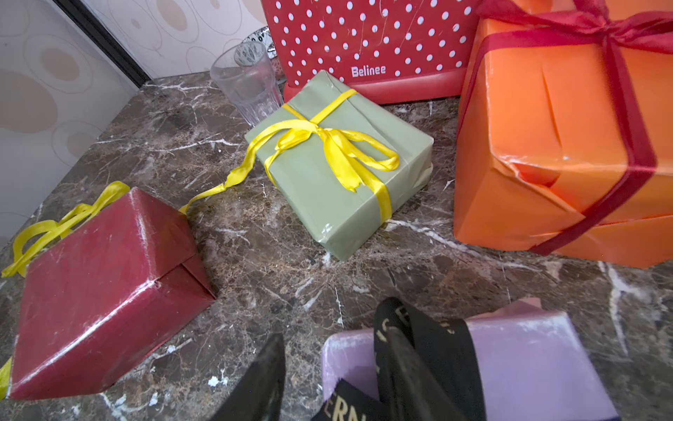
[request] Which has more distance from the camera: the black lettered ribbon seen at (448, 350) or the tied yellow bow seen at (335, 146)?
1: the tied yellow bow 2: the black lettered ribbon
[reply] 1
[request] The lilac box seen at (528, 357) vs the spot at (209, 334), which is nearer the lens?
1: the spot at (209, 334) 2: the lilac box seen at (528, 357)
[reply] 2
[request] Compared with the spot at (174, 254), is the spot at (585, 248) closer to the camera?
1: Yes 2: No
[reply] 1
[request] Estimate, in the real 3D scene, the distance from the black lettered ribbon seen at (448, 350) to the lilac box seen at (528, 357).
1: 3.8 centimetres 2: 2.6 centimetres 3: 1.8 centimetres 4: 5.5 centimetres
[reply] 1
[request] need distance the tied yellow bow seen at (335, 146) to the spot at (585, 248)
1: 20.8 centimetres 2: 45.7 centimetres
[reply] 1
